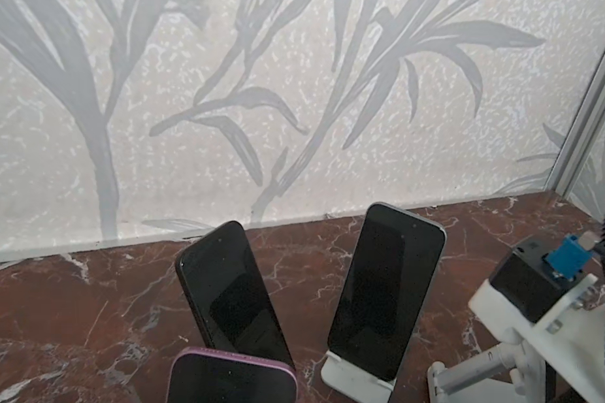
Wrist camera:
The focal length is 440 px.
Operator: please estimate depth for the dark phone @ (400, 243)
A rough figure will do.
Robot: Roughly 38 cm
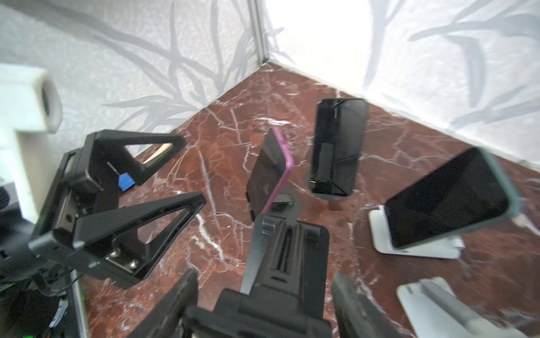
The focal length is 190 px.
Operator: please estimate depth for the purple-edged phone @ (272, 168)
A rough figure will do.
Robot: Roughly 26 cm
